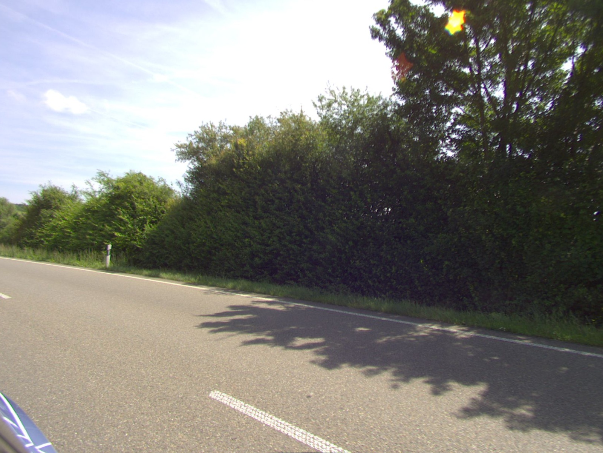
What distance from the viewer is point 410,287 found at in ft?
29.7

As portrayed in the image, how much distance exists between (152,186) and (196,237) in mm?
8066

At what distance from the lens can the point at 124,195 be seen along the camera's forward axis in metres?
20.7

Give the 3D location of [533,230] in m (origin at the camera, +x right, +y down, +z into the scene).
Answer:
(4.58, 0.07, 7.29)

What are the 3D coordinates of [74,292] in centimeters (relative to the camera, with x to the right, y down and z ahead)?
(-581, 163, 977)

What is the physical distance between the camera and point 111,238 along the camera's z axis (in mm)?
19622

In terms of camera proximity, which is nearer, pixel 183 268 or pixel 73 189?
pixel 183 268

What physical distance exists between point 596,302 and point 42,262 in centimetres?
2298

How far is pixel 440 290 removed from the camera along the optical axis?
8.51 m

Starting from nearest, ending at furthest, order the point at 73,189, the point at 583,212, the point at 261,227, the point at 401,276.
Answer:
the point at 583,212 < the point at 401,276 < the point at 261,227 < the point at 73,189

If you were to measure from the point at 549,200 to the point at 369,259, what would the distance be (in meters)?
4.17

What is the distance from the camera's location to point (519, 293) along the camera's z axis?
24.6 feet

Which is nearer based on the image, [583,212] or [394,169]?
[583,212]

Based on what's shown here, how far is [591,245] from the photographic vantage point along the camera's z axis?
7.38 meters

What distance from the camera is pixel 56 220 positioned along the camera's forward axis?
87.3 feet

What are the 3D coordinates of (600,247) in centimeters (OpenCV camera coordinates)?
(526, 36, 648)

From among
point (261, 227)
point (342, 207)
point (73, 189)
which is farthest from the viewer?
point (73, 189)

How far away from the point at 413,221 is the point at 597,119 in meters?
4.10

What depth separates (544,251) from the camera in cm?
716

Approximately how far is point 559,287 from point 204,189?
13.2 metres

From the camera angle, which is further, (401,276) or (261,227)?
(261,227)

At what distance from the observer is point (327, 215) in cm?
1079

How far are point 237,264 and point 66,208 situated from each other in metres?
19.0
